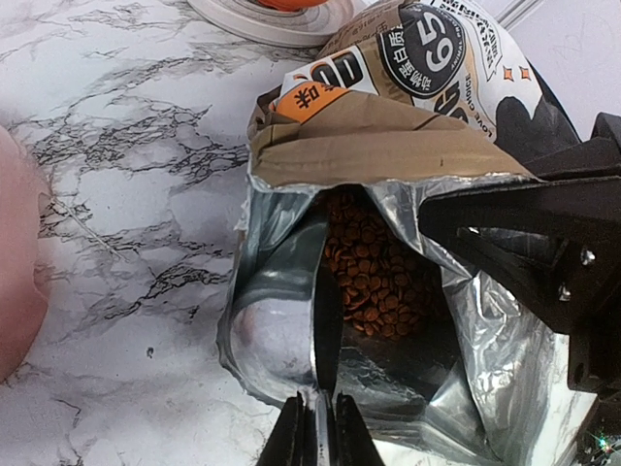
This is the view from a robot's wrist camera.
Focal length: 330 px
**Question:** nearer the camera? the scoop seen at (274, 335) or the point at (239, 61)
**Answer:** the scoop seen at (274, 335)

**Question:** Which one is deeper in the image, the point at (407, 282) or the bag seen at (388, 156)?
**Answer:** the point at (407, 282)

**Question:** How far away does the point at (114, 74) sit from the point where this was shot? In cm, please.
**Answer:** 18.2cm

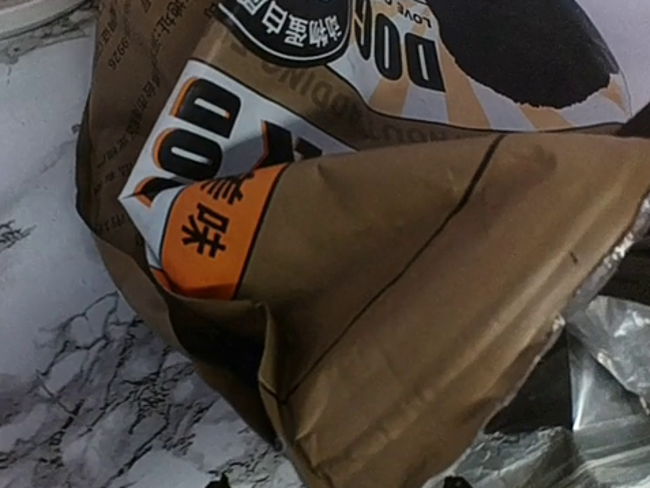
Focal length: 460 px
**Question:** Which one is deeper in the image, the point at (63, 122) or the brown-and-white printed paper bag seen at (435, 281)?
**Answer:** the point at (63, 122)

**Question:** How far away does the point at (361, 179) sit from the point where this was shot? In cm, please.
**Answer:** 8.1cm

